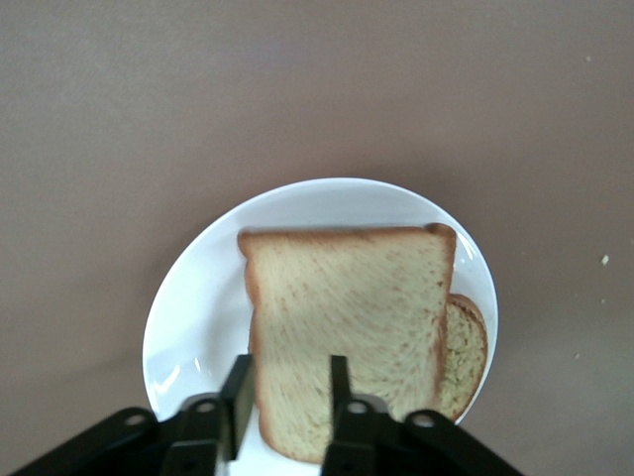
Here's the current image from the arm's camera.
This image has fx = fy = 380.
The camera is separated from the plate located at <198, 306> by 22.0 cm.
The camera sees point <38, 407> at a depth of 24.4 cm.
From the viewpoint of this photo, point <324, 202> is 21.9 cm away.
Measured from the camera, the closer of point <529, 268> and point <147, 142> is point <147, 142>.
